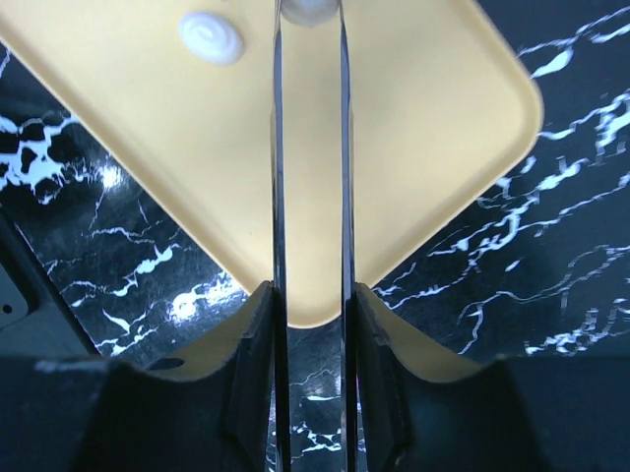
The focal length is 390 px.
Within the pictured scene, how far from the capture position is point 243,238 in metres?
0.26

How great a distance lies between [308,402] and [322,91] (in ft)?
0.72

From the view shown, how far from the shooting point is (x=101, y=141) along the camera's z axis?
23.4cm

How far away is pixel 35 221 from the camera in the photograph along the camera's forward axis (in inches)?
10.07

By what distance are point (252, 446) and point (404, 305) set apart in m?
0.20

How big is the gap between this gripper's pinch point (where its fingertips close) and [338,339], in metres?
0.14

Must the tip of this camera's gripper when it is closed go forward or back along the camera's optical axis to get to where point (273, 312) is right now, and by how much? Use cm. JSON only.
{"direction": "back", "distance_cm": 3.0}

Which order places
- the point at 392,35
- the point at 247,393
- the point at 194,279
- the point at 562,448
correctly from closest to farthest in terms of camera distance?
the point at 562,448
the point at 247,393
the point at 392,35
the point at 194,279

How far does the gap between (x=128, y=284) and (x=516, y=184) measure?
0.896 feet

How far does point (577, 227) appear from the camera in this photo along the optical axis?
0.865 feet

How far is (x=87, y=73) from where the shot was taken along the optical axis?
0.776 ft

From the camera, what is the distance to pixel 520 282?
0.887ft

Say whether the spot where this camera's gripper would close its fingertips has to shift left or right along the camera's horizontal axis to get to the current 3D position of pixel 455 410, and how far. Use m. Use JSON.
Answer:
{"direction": "right", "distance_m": 0.017}

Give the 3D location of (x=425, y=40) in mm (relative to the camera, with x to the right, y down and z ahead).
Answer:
(66, -123, 236)

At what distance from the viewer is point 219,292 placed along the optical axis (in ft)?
0.88

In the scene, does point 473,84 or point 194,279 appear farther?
point 194,279

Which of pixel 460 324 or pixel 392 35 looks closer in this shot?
pixel 392 35

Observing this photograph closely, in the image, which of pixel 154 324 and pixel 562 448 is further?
pixel 154 324

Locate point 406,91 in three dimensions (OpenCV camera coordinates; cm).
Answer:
(5.5, -9.4, 24.2)

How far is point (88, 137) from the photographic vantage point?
0.25 meters

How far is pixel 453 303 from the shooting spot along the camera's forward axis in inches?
10.72

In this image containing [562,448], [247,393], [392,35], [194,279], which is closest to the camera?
[562,448]

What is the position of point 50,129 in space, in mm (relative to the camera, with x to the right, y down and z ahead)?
(-172, -71, 245)

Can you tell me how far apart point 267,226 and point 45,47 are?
173mm

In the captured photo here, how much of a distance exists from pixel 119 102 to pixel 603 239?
0.34m

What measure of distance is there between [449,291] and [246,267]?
0.14 meters

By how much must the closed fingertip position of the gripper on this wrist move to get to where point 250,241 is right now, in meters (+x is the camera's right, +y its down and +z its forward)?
(-0.044, -0.019, 0.109)
